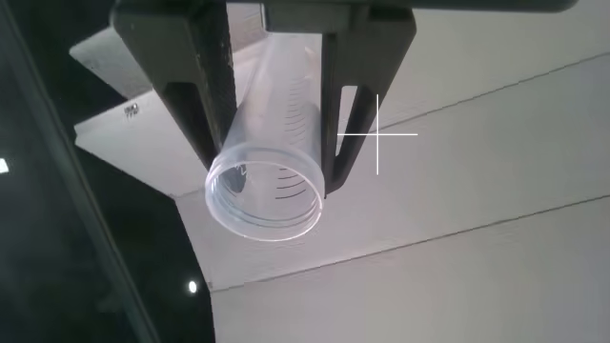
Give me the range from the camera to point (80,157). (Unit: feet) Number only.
7.0
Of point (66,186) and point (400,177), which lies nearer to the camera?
point (400,177)
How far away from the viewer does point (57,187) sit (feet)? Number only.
7.4
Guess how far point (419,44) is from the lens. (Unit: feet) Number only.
2.6
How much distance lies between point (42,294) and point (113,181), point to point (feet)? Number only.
2.9
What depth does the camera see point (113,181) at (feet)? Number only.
8.0
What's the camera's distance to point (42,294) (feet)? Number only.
7.0
